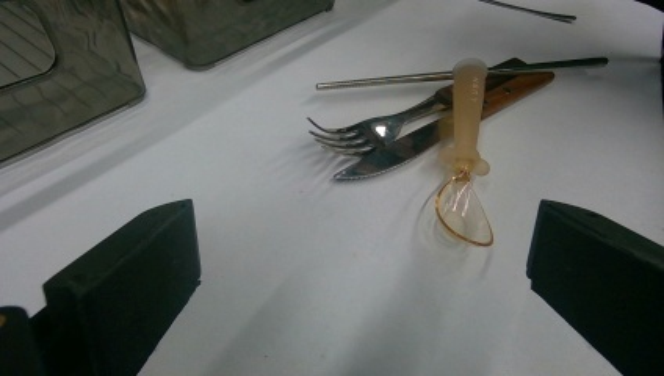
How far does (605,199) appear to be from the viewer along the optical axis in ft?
0.620

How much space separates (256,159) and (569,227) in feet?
0.443

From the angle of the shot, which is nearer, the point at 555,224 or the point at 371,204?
the point at 555,224

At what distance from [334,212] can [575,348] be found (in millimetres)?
111

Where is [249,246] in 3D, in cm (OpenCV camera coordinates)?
(-3.4, 2.4, 14.0)

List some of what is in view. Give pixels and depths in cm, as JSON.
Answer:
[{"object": "translucent spoon", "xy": [465, 212], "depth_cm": 16.7}, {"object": "metal rod", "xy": [423, 75], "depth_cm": 23.4}, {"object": "fork", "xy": [368, 130], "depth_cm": 19.1}, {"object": "wooden-handled knife", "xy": [407, 148], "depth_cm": 18.6}]

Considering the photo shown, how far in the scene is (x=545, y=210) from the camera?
7.7 cm

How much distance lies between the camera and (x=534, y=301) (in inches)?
5.64

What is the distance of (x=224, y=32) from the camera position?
205mm

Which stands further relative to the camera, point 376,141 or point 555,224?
point 376,141

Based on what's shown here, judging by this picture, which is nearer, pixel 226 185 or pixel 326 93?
pixel 226 185

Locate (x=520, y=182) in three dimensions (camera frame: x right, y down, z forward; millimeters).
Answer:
(105, -3, 188)

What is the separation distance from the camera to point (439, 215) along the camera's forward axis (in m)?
0.153

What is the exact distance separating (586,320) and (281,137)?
149 millimetres

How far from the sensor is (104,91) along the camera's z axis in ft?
0.540

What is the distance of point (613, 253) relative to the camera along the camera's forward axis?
6.1 centimetres

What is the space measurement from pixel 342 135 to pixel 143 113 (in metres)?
0.106

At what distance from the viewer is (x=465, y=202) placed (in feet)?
0.558
